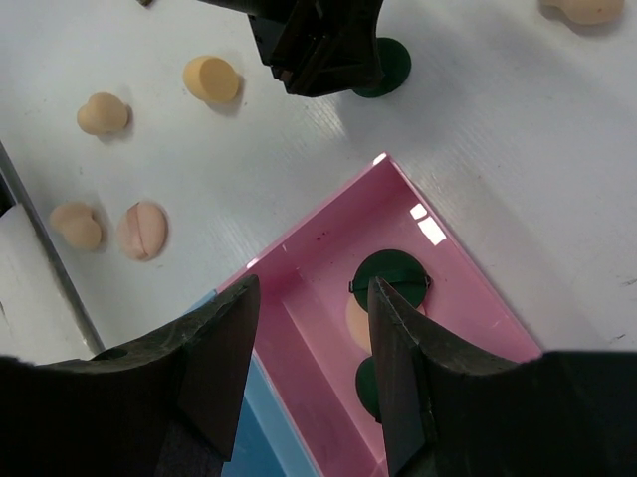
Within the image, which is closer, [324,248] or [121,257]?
[324,248]

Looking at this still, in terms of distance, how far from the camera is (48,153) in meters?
0.46

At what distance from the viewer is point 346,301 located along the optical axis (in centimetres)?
30.7

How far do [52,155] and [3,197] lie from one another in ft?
0.30

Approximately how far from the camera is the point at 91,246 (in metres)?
0.40

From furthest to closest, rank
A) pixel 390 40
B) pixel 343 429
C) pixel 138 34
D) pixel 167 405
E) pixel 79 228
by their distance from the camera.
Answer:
pixel 138 34, pixel 79 228, pixel 390 40, pixel 343 429, pixel 167 405

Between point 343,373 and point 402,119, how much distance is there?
0.671 feet

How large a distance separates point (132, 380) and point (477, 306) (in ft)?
0.84

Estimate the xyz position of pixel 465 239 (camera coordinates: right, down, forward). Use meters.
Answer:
(0.100, 0.003, 0.284)

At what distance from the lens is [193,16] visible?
39.7 cm

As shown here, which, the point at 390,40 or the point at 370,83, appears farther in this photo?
the point at 390,40

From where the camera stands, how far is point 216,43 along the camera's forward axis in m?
0.38

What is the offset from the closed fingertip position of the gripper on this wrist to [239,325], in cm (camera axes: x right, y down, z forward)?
(-2.1, 0.8, -3.1)

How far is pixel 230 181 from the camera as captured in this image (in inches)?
14.31

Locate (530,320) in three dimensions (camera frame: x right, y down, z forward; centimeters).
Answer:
(13.8, 5.8, 26.4)

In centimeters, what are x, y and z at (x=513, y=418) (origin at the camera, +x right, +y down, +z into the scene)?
(2.0, 1.9, 4.1)

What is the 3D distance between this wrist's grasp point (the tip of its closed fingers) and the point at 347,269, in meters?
0.16

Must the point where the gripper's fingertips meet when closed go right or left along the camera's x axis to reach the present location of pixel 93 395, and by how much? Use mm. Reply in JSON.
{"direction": "left", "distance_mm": 23}

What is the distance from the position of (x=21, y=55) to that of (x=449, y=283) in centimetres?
59.0

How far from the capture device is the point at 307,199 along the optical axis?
0.33 m

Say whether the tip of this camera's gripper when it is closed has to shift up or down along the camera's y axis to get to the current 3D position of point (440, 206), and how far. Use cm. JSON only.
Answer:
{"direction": "up", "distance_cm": 4.1}

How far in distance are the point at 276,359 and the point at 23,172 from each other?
1.408ft

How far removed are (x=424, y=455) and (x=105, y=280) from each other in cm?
42.5

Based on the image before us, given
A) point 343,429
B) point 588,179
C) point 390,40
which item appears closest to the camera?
point 588,179

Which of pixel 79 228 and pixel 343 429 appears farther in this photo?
pixel 79 228

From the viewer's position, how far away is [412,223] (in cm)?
29.4

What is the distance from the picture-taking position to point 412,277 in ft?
0.88
